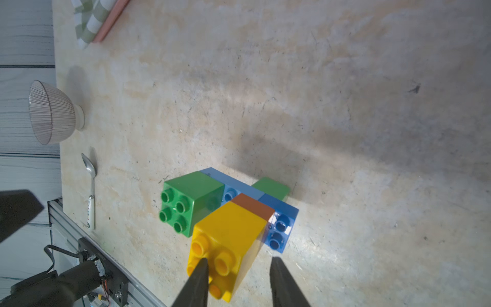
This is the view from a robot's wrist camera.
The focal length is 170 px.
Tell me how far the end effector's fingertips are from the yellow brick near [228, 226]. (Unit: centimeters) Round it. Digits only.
2
